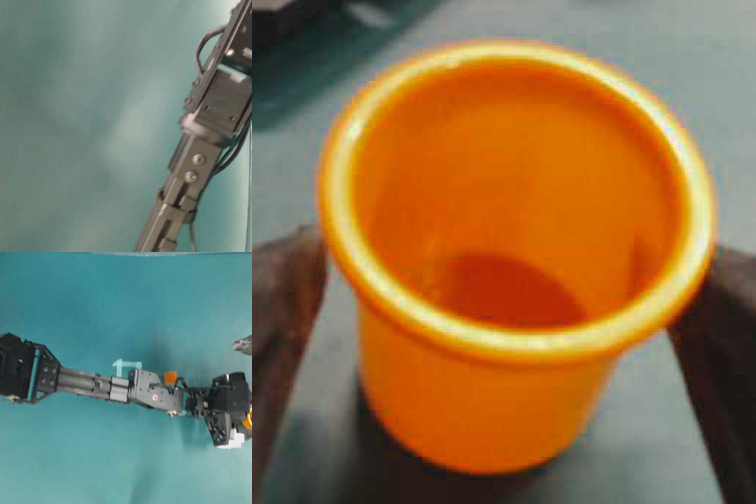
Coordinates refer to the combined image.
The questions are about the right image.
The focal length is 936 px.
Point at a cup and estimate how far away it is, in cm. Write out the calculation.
Pixel: (514, 250)
Edge pixels: (365, 386), (623, 77)
Size in the image = sqrt((623 - 365)^2 + (386 - 77)^2) = 403 px
True size ≈ 7.0 cm
Depth = focal length * true size / size in the image = 936 * 7.0 / 403 = 16.3 cm
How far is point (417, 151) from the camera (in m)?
0.16
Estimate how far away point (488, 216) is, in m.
0.17
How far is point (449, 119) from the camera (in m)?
0.16
